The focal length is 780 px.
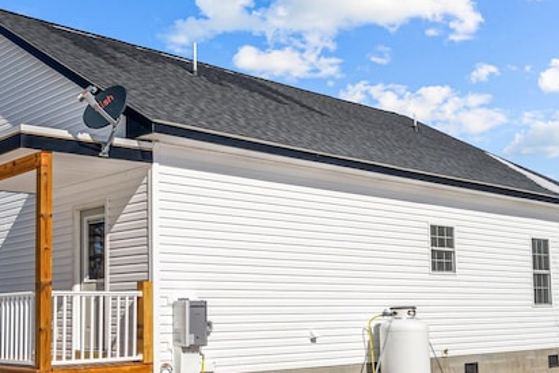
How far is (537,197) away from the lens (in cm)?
1630

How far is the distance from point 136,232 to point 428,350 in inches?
206

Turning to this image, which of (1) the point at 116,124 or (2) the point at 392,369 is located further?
(2) the point at 392,369

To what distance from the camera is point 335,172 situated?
12.2m

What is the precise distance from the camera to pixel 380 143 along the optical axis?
47.7 feet

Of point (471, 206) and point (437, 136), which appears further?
point (437, 136)

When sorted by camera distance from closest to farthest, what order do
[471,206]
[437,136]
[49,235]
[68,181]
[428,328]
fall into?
[49,235]
[68,181]
[428,328]
[471,206]
[437,136]

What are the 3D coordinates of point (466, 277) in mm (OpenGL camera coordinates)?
(3435, -1682, -14642)

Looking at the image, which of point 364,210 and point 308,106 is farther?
point 308,106

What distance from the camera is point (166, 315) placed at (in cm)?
948

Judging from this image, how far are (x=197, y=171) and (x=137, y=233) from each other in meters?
1.14

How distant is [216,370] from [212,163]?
2721mm

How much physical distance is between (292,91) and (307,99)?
0.53 m

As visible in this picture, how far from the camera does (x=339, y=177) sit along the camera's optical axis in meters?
12.3

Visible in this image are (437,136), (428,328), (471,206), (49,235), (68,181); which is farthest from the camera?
(437,136)

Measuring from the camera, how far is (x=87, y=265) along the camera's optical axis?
1097 cm

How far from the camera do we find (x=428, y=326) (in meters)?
13.1

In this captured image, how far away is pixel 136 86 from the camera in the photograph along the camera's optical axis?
11.1m

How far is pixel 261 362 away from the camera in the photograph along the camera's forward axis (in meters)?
10.7

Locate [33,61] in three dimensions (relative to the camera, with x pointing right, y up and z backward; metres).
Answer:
(-3.89, 1.98, -12.08)

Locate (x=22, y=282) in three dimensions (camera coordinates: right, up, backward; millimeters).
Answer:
(-4104, -1539, -12141)

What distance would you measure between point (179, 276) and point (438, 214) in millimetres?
6147

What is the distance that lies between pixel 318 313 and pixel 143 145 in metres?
3.91
